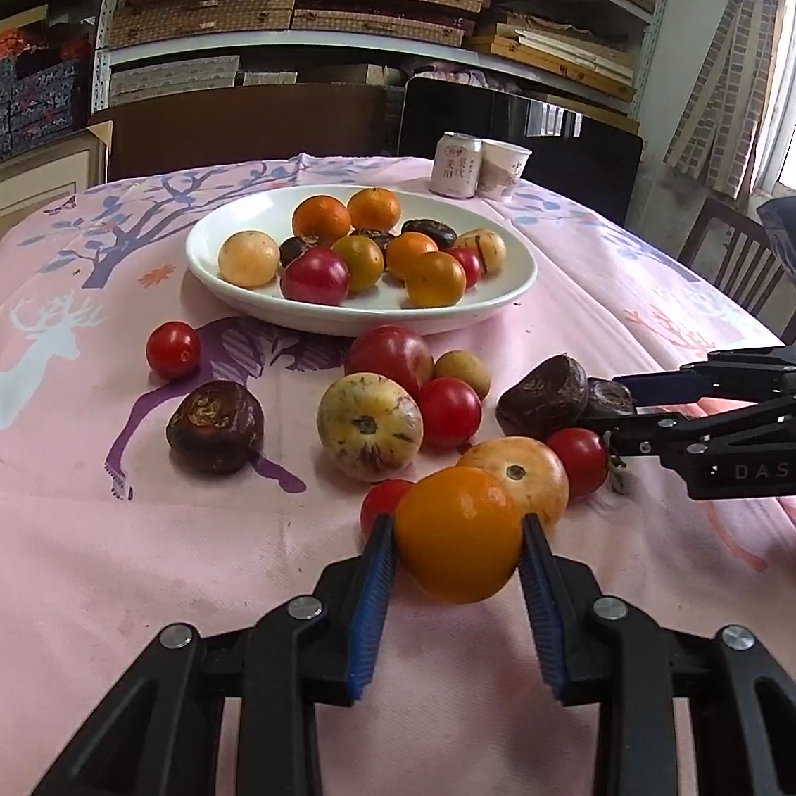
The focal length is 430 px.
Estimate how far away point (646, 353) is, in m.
0.295
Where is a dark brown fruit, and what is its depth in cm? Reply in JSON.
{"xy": [213, 431], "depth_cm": 14.8}
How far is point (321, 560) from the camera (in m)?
0.140
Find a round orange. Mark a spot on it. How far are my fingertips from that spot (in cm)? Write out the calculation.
Where the fingertips would meet: pixel (454, 533), depth: about 13.1 cm
Round orange: pixel (459, 542), depth: about 10.2 cm
Forward = object depth - fingertip depth = 10.2 - 13.1 = -2.9 cm
Right of the fingertips: about 0.1 cm
Down from the fingertips: about -0.5 cm
Distance = sqrt(forward^2 + right^2 + down^2) = sqrt((-2.9)^2 + 0.1^2 + (-0.5)^2) = 2.9 cm
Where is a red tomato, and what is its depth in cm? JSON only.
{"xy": [174, 343], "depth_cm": 17.8}
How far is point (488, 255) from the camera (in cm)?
30.3
